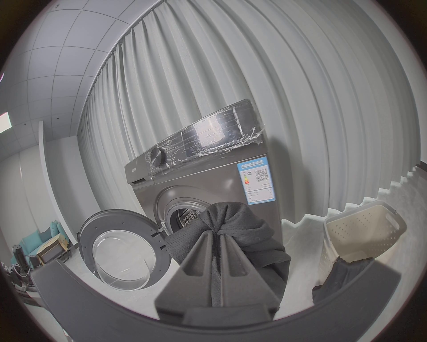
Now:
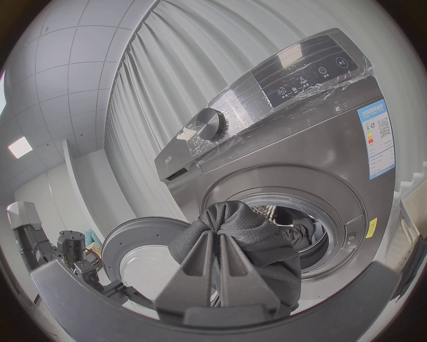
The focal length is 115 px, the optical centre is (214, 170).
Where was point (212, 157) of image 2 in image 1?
[159, 176]
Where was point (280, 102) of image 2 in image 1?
[190, 155]
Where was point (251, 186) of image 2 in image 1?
[180, 196]
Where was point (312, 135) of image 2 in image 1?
[207, 175]
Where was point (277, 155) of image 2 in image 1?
[190, 181]
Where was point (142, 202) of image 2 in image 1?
[108, 196]
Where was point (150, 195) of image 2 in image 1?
[117, 190]
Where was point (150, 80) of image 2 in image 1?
[133, 81]
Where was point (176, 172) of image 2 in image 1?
[138, 179]
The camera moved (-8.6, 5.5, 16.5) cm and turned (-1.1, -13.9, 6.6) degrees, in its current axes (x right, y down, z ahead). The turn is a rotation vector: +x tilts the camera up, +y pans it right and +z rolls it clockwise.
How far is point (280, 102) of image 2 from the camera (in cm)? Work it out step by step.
Same point in image 1: (190, 155)
Lens distortion: too large to triangulate
Depth by eye ≈ 13.5 cm
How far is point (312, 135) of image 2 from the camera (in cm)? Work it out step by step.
Same point in image 1: (207, 175)
Lens distortion: too large to triangulate
Depth by eye ≈ 13.2 cm
